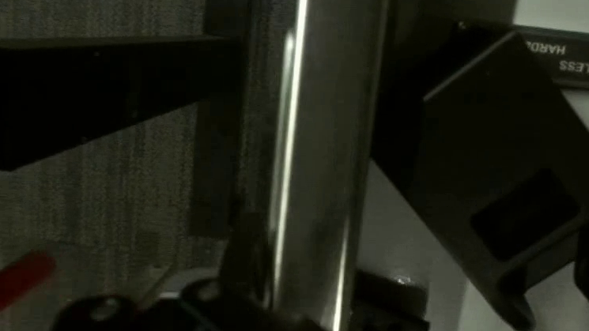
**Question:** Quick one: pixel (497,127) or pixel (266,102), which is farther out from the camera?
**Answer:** Pixel (266,102).

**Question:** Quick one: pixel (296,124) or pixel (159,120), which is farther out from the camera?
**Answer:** Pixel (159,120).

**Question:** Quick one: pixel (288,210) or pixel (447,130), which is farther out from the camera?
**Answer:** Pixel (447,130).

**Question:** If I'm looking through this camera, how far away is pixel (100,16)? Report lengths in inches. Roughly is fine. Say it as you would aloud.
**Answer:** Forty-one inches.

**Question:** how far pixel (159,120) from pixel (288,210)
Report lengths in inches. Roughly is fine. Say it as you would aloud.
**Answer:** Thirty-eight inches.

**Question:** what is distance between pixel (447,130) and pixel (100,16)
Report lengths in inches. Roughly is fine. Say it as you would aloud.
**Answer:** Thirty-nine inches.

